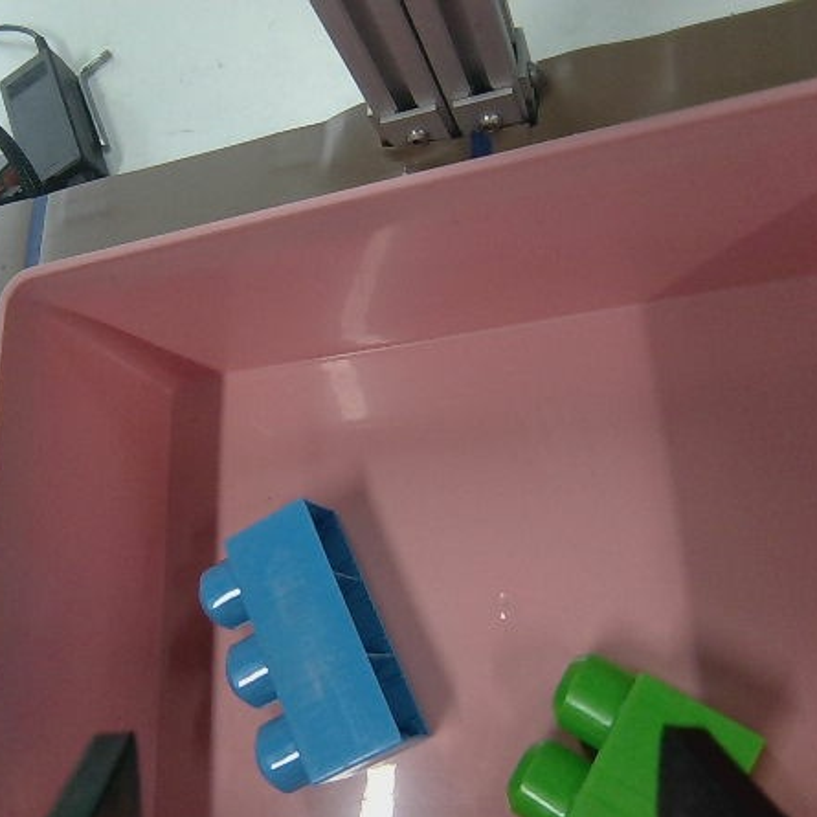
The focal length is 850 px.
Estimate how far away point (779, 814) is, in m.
0.115
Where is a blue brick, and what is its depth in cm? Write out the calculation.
Position in the image: (316, 656)
Edges: (249, 527), (353, 772)
Apparent span = sqrt((353 - 249)**2 + (772 - 527)**2) = 266 px
Actual span ~ 9.5 cm
Distance = focal length * actual span / apparent span = 850 * 9.5 / 266 = 30.4 cm
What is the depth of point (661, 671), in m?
0.290
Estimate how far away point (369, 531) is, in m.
0.343
